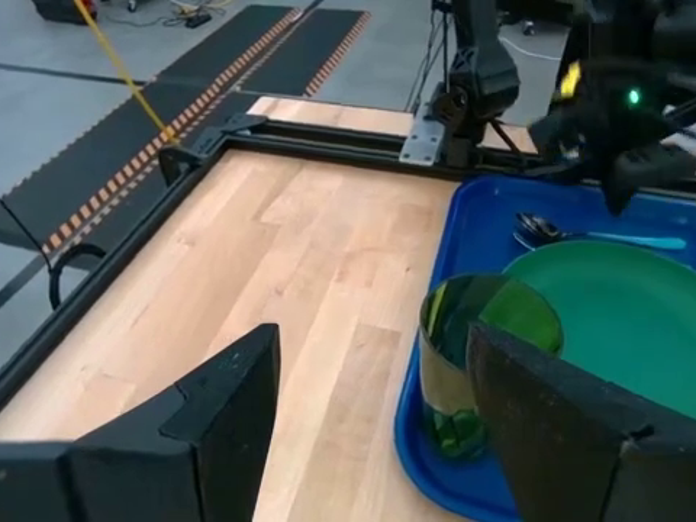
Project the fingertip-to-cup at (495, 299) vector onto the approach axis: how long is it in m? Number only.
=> 0.209
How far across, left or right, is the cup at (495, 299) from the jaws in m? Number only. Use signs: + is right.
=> 0.105
